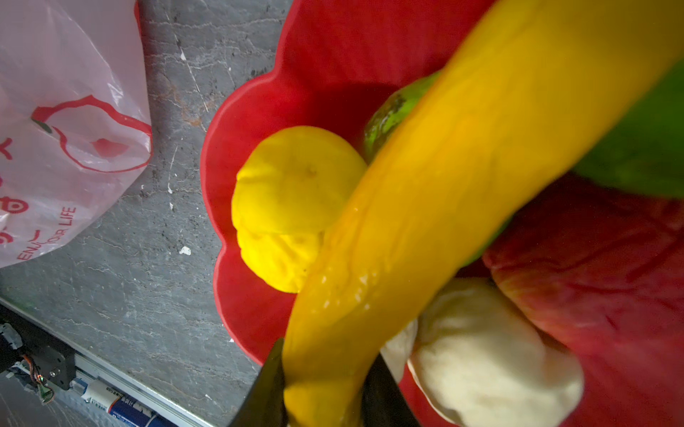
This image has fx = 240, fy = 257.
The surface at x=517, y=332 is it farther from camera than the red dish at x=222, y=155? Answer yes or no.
no
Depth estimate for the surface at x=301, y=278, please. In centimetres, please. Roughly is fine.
I'd say 10 cm.
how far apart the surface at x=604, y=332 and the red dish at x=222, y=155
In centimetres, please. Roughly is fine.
Around 17 cm, point to point.
